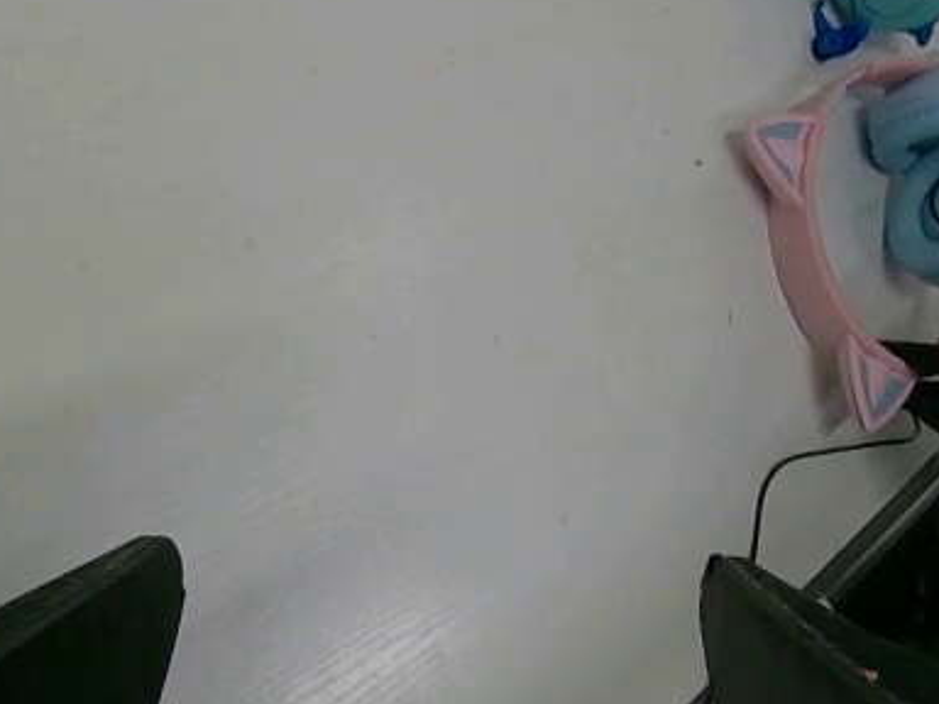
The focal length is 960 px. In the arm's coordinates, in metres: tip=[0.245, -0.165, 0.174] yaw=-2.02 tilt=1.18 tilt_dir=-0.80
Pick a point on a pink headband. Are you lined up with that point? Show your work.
Pink headband: pixel (781, 145)
Where the gripper would land if it went straight down: (90, 589)
Offset right in the picture ≈ 0.328 m
Offset up in the picture ≈ 0.238 m
Picture right, in the arm's axes = (cos(yaw), sin(yaw)) = (cos(-2.02), sin(-2.02)) = (-0.434, -0.901)
Picture up, in the arm's axes = (-sin(yaw), cos(yaw)) = (0.901, -0.434)
Move = offset right × picture right + offset up × picture up = 0.328 × (-0.434, -0.901) + 0.238 × (0.901, -0.434) = (0.072, -0.399) m
Goal = tip + move = (0.245, -0.165) + (0.072, -0.399) = (0.317, -0.564) m
Distance to move = √(0.072² + (-0.399)²) = 0.405 m
Lined up (within 0.02 m)? 0.405 ≥ 0.02, so no
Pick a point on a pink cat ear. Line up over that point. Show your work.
Pink cat ear: pixel (879, 385)
Where the gripper would land if it went straight down: (90, 589)
Offset right in the picture ≈ 0.395 m
Offset up in the picture ≈ 0.118 m
Picture right, in the arm's axes = (cos(yaw), sin(yaw)) = (cos(-2.02), sin(-2.02)) = (-0.434, -0.901)
Picture up, in the arm's axes = (-sin(yaw), cos(yaw)) = (0.901, -0.434)
Move = offset right × picture right + offset up × picture up = 0.395 × (-0.434, -0.901) + 0.118 × (0.901, -0.434) = (-0.065, -0.407) m
Goal = tip + move = (0.245, -0.165) + (-0.065, -0.407) = (0.180, -0.572) m
Distance to move = √((-0.065)² + (-0.407)²) = 0.412 m
Lined up to begin with (within 0.02 m)? 0.412 ≥ 0.02, so no
